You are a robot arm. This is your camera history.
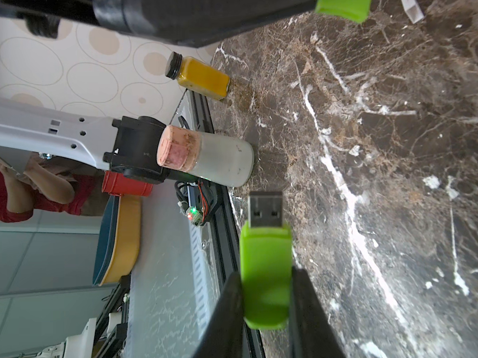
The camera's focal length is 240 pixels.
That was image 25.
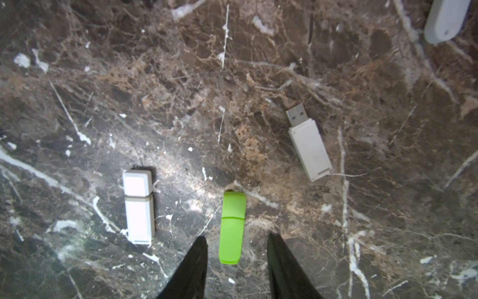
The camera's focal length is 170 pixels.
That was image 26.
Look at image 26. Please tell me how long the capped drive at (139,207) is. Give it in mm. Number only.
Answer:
59
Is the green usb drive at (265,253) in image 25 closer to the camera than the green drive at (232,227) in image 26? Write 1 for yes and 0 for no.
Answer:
1
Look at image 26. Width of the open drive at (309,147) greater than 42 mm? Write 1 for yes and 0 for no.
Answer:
0
